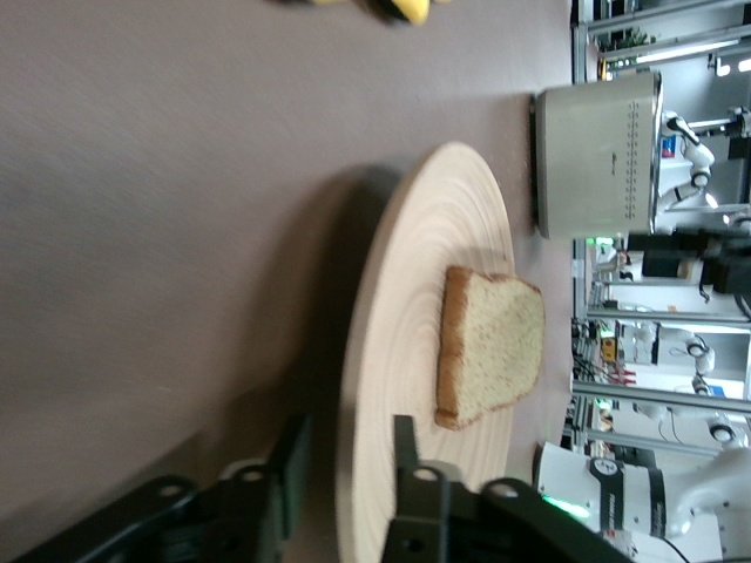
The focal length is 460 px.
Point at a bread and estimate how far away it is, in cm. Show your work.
Position in the image: (494, 313)
Edges: (486, 412), (497, 274)
Apparent size = √((497 − 486)² + (412 − 274)²) = 138 px
Real size ≈ 10.8 cm
Distance from the camera = focal length × real size ÷ apparent size = 460 × 10.8 ÷ 138 = 36.0 cm
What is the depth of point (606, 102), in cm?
66.5
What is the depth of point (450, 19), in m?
0.382
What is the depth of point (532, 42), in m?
0.717
